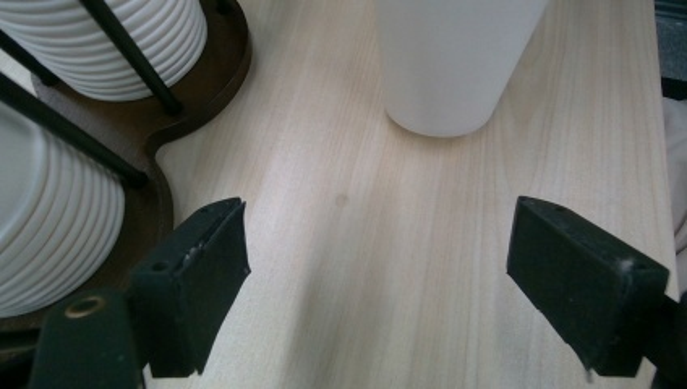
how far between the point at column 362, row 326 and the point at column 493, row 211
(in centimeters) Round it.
8

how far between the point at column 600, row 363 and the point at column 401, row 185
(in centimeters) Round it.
11

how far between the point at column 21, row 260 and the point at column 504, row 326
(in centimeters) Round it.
17

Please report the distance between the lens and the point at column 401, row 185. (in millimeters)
166

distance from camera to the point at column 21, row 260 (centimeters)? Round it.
11

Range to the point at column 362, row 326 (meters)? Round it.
0.14

